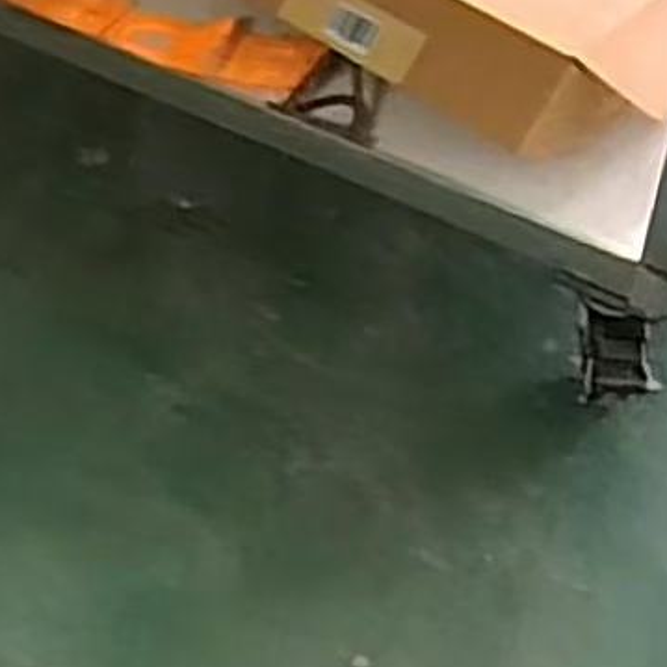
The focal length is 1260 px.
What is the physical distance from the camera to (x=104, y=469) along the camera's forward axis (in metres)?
1.01

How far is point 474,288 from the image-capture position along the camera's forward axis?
43.06 inches

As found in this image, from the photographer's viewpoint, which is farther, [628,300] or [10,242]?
[10,242]

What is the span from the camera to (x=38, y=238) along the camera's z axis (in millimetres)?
1173

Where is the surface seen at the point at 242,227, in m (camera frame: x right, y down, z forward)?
(-0.083, -0.097, 1.165)

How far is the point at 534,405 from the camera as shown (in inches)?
39.92

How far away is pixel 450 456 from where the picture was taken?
988 millimetres

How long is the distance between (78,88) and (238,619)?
1.981ft

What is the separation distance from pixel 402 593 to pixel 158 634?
17.9cm

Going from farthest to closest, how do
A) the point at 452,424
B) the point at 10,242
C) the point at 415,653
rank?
the point at 10,242 > the point at 452,424 > the point at 415,653

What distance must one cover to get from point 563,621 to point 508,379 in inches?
8.77

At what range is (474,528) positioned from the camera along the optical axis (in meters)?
0.94

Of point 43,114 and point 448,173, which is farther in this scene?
point 43,114

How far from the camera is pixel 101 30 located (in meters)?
1.13

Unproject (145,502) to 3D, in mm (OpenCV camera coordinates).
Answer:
(-146, 132, 984)

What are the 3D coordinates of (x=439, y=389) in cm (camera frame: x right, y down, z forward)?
(8.7, 4.6, 103.1)

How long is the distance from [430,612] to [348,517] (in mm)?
102

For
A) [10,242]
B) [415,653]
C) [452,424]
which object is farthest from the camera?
[10,242]

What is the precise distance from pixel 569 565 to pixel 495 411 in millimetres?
151

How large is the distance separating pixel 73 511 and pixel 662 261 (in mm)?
487

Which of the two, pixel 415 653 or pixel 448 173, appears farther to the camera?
pixel 448 173

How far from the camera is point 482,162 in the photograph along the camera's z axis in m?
1.00

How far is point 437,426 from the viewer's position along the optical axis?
1.01m
